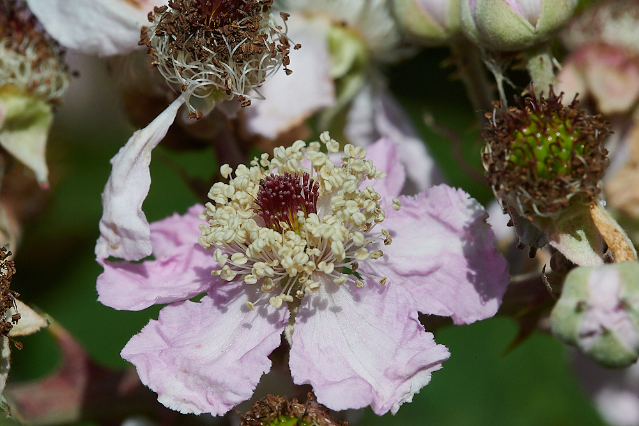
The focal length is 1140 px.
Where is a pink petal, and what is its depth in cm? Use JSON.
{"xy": [207, 350], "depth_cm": 7.3}
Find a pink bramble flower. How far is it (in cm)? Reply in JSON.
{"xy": [308, 282], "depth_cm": 7.3}
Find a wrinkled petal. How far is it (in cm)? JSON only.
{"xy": [131, 193], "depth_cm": 7.5}
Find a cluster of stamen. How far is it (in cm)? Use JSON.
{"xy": [295, 220], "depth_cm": 7.6}
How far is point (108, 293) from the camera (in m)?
0.076
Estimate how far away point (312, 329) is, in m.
0.074
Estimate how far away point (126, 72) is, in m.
0.087
